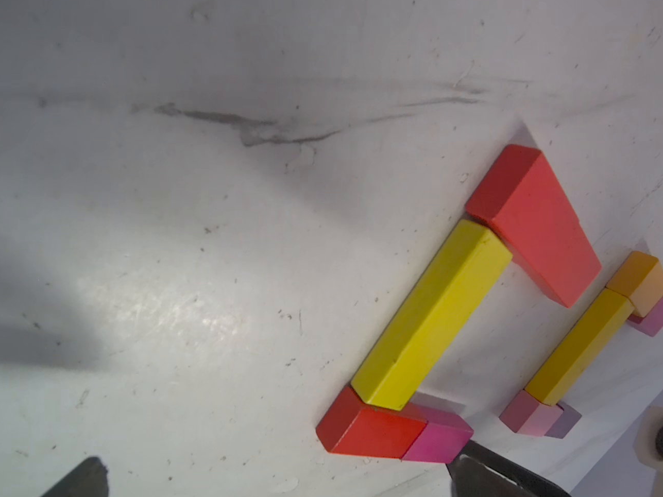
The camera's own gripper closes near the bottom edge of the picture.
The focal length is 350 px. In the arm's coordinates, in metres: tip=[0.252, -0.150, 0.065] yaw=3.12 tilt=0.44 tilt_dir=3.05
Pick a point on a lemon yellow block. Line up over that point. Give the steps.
Lemon yellow block: at (464, 269)
Going straight down, the gripper lands at: (230, 360)
Gap right in the image ~ 0.101 m
Gap up in the image ~ 0.023 m
Image right, in the arm's axes = (cos(yaw), sin(yaw)) = (cos(3.12), sin(3.12)) = (-1.000, 0.022)
Image up, in the arm's axes = (-sin(yaw), cos(yaw)) = (-0.022, -1.000)
Move = gap right * image right + gap up * image up = 0.101 * (-1.000, 0.022) + 0.023 * (-0.022, -1.000) = (-0.102, -0.021) m
New position = tip + move = (0.252, -0.150) + (-0.102, -0.021) = (0.150, -0.171) m
Distance to move = sqrt((-0.102)**2 + (-0.021)**2) = 0.104 m
Lined up already (within 0.02 m)? 0.104 >= 0.02, so no
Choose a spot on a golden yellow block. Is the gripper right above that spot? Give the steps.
Golden yellow block: at (640, 281)
Going straight down, the gripper lands at: (230, 360)
Gap right in the image ~ 0.287 m
Gap up in the image ~ -0.027 m, ignoring height (the point only appears above the landing spot because of the viewpoint)
Image right, in the arm's axes = (cos(yaw), sin(yaw)) = (cos(3.12), sin(3.12)) = (-1.000, 0.022)
Image up, in the arm's axes = (-sin(yaw), cos(yaw)) = (-0.022, -1.000)
Move = gap right * image right + gap up * image up = 0.287 * (-1.000, 0.022) + (-0.027) * (-0.022, -1.000) = (-0.286, 0.033) m
New position = tip + move = (0.252, -0.150) + (-0.286, 0.033) = (-0.034, -0.117) m
Distance to move = sqrt((-0.286)**2 + 0.033**2) = 0.288 m
Lined up (within 0.02 m)? 0.288 >= 0.02, so no
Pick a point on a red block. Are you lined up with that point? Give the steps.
Red block: at (520, 202)
Going straight down, the gripper lands at: (230, 360)
Gap right in the image ~ 0.122 m
Gap up in the image ~ 0.048 m
Image right, in the arm's axes = (cos(yaw), sin(yaw)) = (cos(3.12), sin(3.12)) = (-1.000, 0.022)
Image up, in the arm's axes = (-sin(yaw), cos(yaw)) = (-0.022, -1.000)
Move = gap right * image right + gap up * image up = 0.122 * (-1.000, 0.022) + 0.048 * (-0.022, -1.000) = (-0.123, -0.045) m
New position = tip + move = (0.252, -0.150) + (-0.123, -0.045) = (0.129, -0.195) m
Distance to move = sqrt((-0.123)**2 + (-0.045)**2) = 0.131 m
Lined up (within 0.02 m)? 0.131 >= 0.02, so no
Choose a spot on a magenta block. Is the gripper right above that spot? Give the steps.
Magenta block: at (647, 325)
Going straight down, the gripper lands at: (230, 360)
Gap right in the image ~ 0.349 m
Gap up in the image ~ -0.079 m, ignoring height (the point only appears above the landing spot because of the viewpoint)
Image right, in the arm's axes = (cos(yaw), sin(yaw)) = (cos(3.12), sin(3.12)) = (-1.000, 0.022)
Image up, in the arm's axes = (-sin(yaw), cos(yaw)) = (-0.022, -1.000)
Move = gap right * image right + gap up * image up = 0.349 * (-1.000, 0.022) + (-0.079) * (-0.022, -1.000) = (-0.347, 0.087) m
New position = tip + move = (0.252, -0.150) + (-0.347, 0.087) = (-0.095, -0.063) m
Distance to move = sqrt((-0.347)**2 + 0.087**2) = 0.358 m
Lined up (within 0.02 m)? 0.358 >= 0.02, so no
